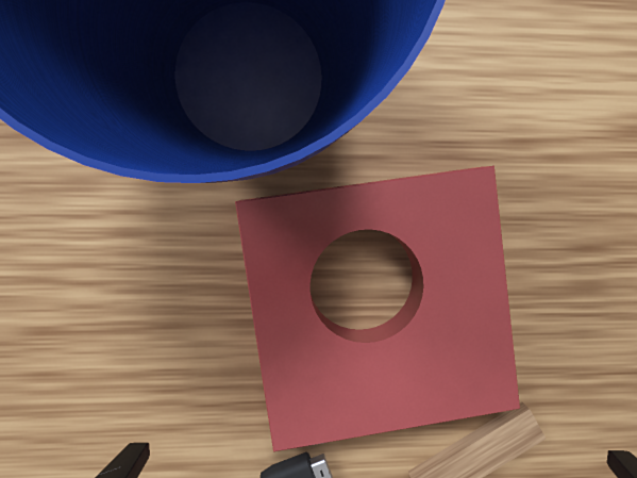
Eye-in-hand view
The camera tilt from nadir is 7 degrees.
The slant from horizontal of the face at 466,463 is 0 degrees.
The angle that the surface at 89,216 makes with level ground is 0 degrees.
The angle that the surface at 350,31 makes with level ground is 83 degrees.
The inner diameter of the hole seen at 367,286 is 47 mm.
